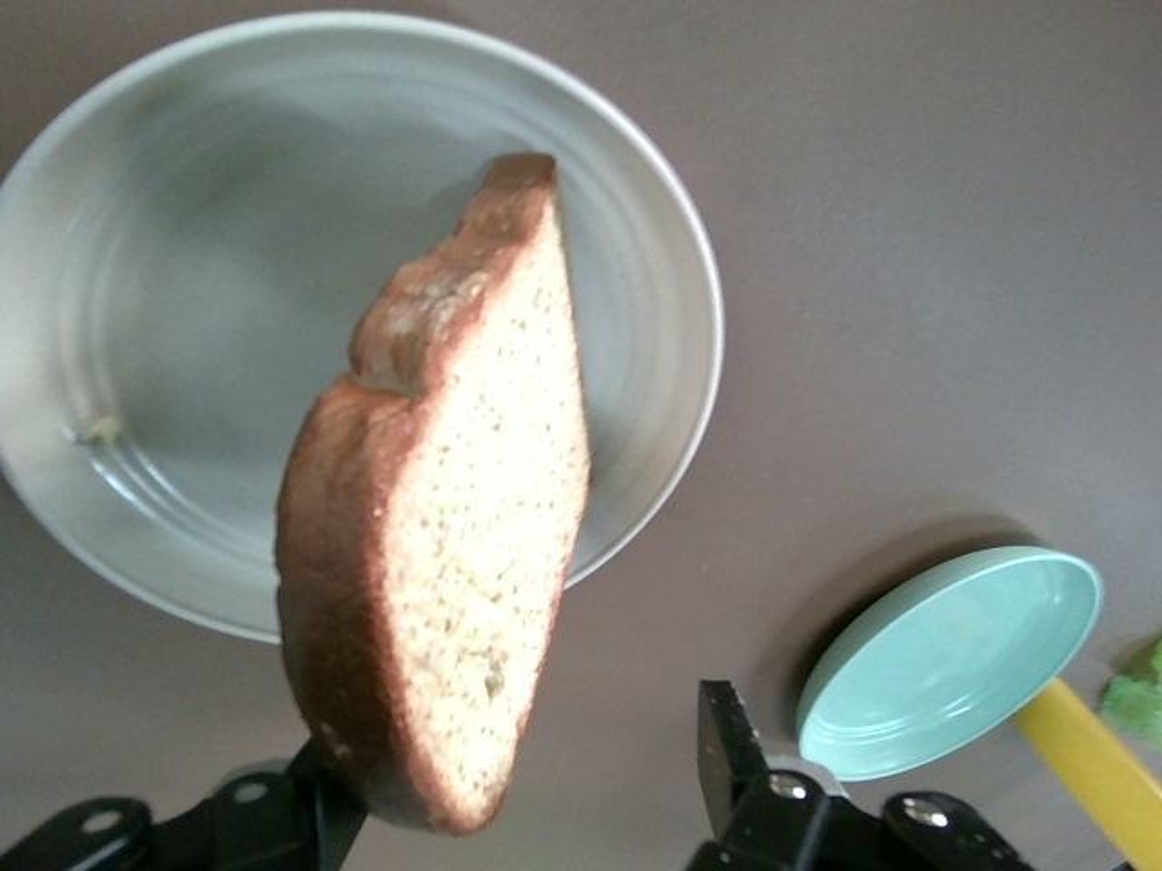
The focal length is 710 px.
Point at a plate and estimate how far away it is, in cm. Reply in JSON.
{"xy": [950, 654], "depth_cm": 43.9}
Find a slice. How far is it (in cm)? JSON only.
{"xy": [433, 494], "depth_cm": 10.5}
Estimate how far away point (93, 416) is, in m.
0.19
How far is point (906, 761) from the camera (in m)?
0.46
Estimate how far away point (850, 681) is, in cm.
41.7
